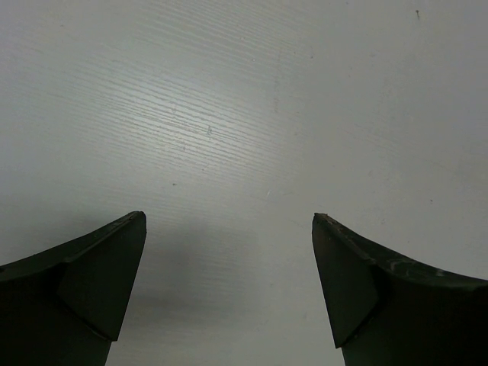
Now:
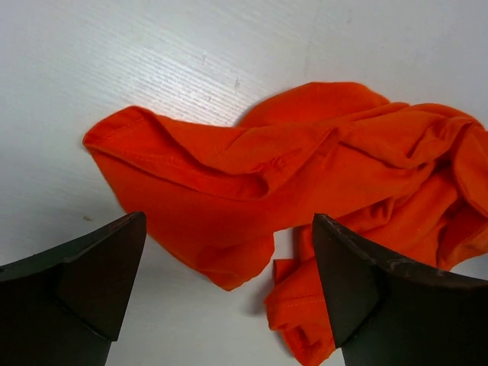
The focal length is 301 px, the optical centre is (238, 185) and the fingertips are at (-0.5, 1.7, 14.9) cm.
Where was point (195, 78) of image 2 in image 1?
[167, 131]
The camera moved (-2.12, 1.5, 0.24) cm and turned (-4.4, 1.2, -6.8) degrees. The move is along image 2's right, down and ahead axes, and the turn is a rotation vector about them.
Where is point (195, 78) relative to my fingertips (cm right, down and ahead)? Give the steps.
In image 1: (167, 131)
Lens distortion: small
With the camera's turn undone = (167, 131) rotated by (4.4, -1.2, 6.8) degrees = (167, 98)
Shift in x = 167 − 195 = -28 px
Pixels from centre = 167 − 238 = -71 px
Depth = (focal length × move right − pixels from centre × move ahead) / shift = (301 × (-2.12) − (-71) × 0.24) / (-28) = (-638.12 − (-17.04)) / (-28) = -621.08 / (-28) = 22.2 cm
Right of the camera = (x − centre x) × depth / focal length = (195 − 238) × 22.2 / 301 = -3.2 cm
Down from the camera = (y − centre y) × depth / focal length = (78 − 185) × 22.2 / 301 = -7.9 cm
From the fingertips = (right, down, depth) − fingertips = (-3.2, -7.9, 22.2) − (-0.5, 1.7, 14.9) = (-2.7, -9.6, 7.3) cm
If I closed now, would that point be between the fingertips? no
